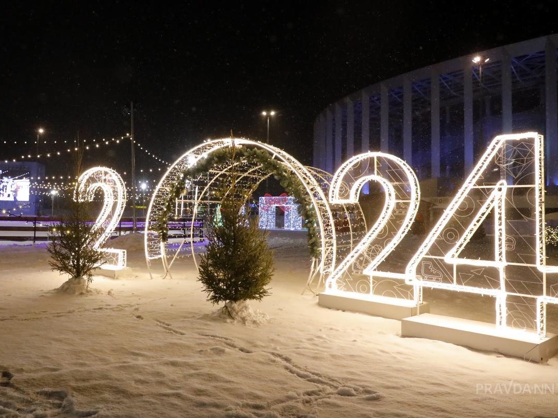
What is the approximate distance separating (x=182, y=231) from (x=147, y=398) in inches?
1015

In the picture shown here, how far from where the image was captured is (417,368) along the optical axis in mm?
5169

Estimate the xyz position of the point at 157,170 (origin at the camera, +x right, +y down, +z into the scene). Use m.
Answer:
(-7.63, -2.42, 27.92)

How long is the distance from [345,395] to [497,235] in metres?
3.59

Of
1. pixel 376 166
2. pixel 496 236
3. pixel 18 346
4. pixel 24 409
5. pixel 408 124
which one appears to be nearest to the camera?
pixel 24 409

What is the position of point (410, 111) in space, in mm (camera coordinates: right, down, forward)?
(9583, -7168, 32954)

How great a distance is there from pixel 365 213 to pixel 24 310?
23.7m

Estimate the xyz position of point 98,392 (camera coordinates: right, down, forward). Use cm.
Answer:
(-167, 170, 410)

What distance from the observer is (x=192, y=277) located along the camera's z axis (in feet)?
39.5

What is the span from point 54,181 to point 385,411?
44762mm

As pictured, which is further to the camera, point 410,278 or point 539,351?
point 410,278

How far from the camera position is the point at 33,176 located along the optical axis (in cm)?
3789

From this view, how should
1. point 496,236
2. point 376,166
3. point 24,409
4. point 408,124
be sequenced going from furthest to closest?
point 408,124
point 376,166
point 496,236
point 24,409

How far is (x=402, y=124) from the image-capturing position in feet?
131

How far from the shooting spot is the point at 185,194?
1173 centimetres

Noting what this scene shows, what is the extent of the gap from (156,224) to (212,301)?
358 centimetres

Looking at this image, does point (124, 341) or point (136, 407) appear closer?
point (136, 407)

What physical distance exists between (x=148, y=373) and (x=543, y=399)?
391cm

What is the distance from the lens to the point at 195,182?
42.3 feet

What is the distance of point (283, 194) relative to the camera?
43.3 meters

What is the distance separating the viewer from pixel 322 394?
4.30m

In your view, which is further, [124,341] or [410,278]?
[410,278]

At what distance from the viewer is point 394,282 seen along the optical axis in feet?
38.9
